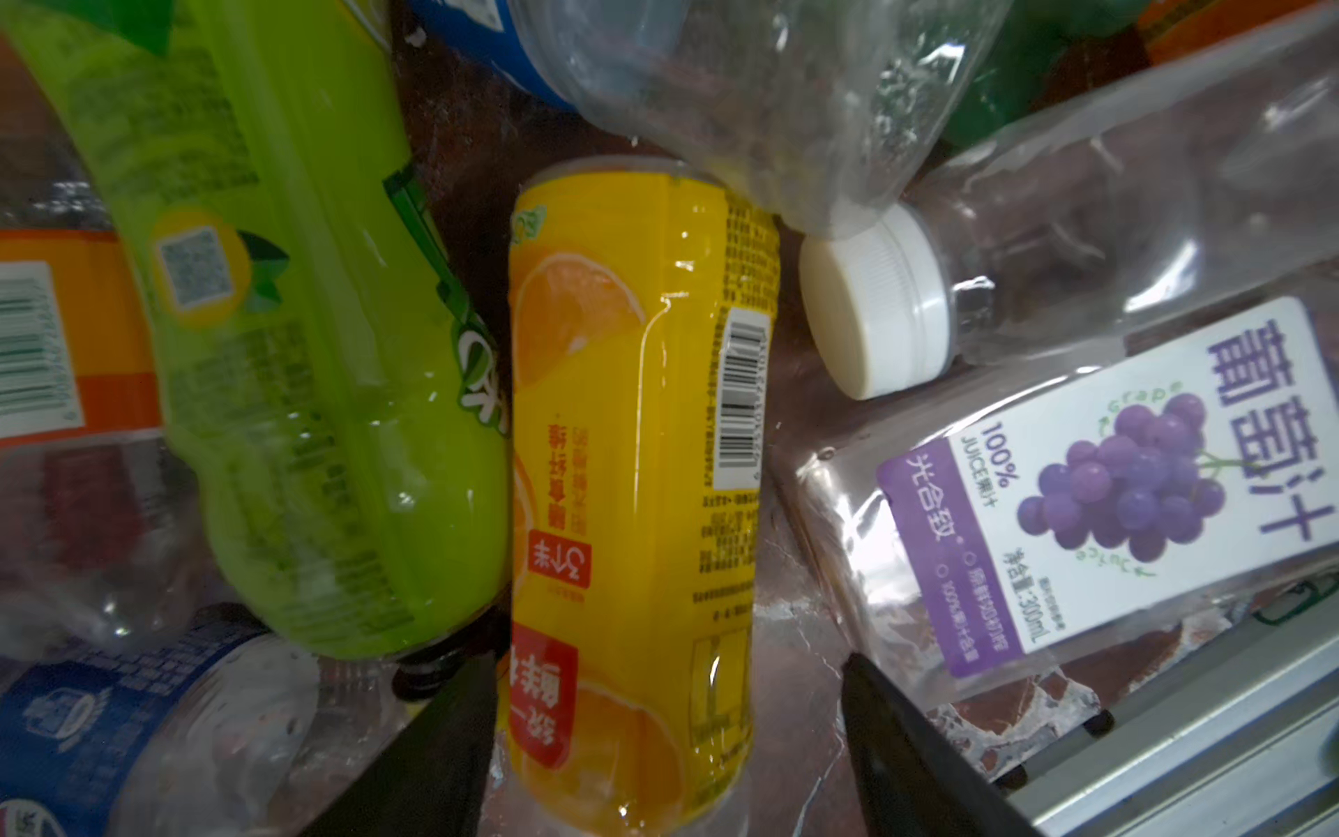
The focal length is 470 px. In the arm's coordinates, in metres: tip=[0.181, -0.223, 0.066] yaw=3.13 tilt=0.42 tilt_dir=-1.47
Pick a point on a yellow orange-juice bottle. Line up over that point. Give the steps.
Yellow orange-juice bottle: at (630, 471)
Going straight down, the gripper lands at: (662, 688)
Offset right in the picture ≈ -0.006 m
Offset up in the picture ≈ 0.041 m
Picture right, in the arm's axes = (cos(yaw), sin(yaw)) = (cos(3.13), sin(3.13)) = (-1.000, 0.012)
Picture up, in the arm's axes = (-sin(yaw), cos(yaw)) = (-0.012, -1.000)
Move = offset right × picture right + offset up × picture up = -0.006 × (-1.000, 0.012) + 0.041 × (-0.012, -1.000) = (0.006, -0.041) m
New position = tip + move = (0.181, -0.223) + (0.006, -0.041) = (0.187, -0.264) m
Distance to move = √(0.006² + (-0.041)²) = 0.041 m
Lined up before moving (within 0.02 m)? 0.041 ≥ 0.02, so no
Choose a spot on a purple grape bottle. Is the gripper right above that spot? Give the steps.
Purple grape bottle: at (1086, 492)
Going straight down, the gripper lands at: (662, 688)
Offset right in the picture ≈ 0.096 m
Offset up in the picture ≈ 0.033 m
Picture right, in the arm's axes = (cos(yaw), sin(yaw)) = (cos(3.13), sin(3.13)) = (-1.000, 0.012)
Picture up, in the arm's axes = (-sin(yaw), cos(yaw)) = (-0.012, -1.000)
Move = offset right × picture right + offset up × picture up = 0.096 × (-1.000, 0.012) + 0.033 × (-0.012, -1.000) = (-0.096, -0.032) m
New position = tip + move = (0.181, -0.223) + (-0.096, -0.032) = (0.085, -0.255) m
Distance to move = √((-0.096)² + (-0.032)²) = 0.101 m
Lined up (within 0.02 m)? 0.101 ≥ 0.02, so no
